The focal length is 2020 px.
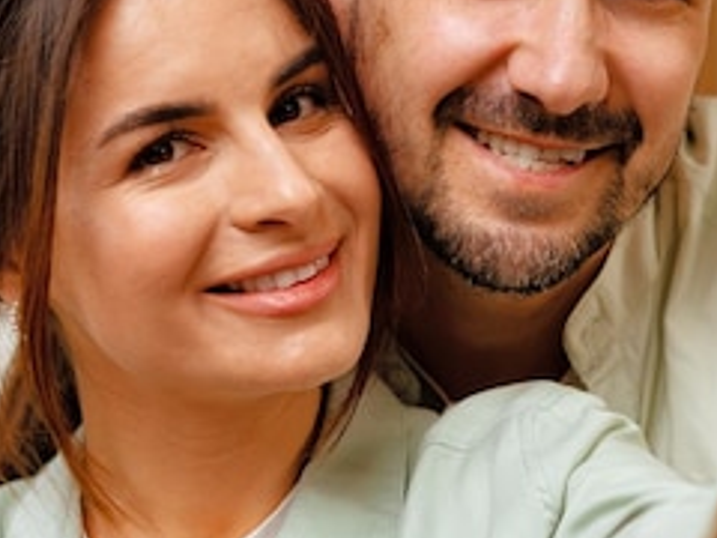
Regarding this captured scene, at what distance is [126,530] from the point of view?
3.91 feet

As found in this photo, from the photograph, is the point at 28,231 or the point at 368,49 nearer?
the point at 28,231

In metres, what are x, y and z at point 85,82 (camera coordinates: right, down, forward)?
(-0.15, -0.10, 1.12)

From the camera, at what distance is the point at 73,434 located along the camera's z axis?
4.23 feet

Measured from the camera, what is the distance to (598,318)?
54.2 inches

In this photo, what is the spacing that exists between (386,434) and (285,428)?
6cm

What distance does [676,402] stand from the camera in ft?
4.47

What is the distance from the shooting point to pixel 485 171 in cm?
133

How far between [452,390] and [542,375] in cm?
6

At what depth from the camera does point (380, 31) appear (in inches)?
54.0

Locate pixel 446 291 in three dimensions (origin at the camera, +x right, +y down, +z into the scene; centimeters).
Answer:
(6, 2, 137)

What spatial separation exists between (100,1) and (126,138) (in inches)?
3.2

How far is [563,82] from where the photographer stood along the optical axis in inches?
50.6

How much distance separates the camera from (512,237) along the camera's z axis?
1.33 metres

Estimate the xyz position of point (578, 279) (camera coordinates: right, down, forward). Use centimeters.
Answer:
(15, 1, 139)

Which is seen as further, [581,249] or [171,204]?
[581,249]

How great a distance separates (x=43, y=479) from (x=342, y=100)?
30 cm

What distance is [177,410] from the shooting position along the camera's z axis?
116cm

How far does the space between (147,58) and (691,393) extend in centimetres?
47

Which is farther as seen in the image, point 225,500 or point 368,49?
point 368,49

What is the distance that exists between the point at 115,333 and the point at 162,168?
97 mm
